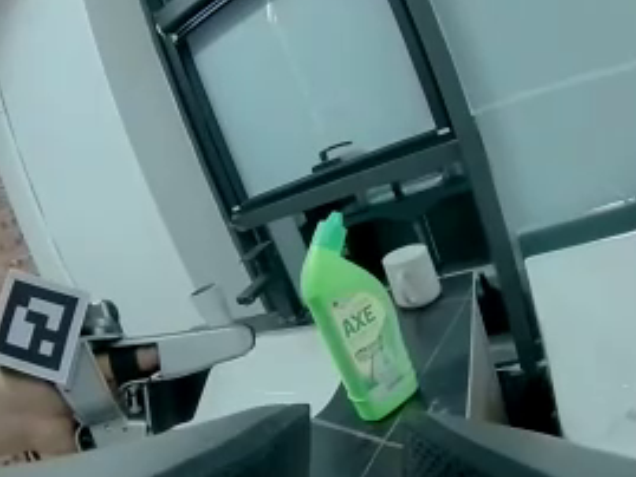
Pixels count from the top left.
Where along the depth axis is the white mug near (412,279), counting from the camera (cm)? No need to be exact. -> 59
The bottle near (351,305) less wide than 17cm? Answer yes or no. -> Yes
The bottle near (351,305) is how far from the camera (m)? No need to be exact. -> 0.36
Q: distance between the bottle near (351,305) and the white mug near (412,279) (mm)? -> 250
